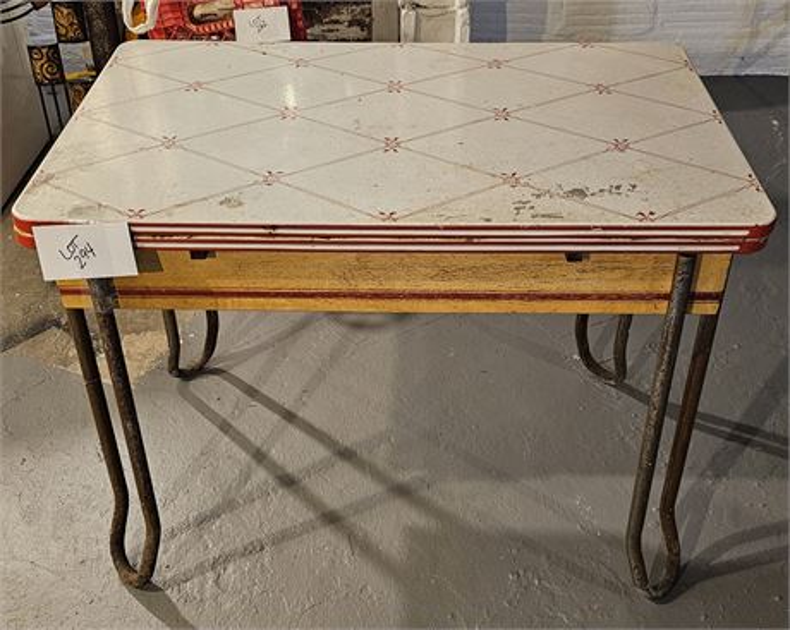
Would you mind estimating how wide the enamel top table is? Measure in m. 1.04 m.
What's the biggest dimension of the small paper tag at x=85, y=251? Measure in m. 0.13 m.
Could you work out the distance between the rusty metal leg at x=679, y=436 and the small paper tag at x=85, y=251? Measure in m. 0.92 m.
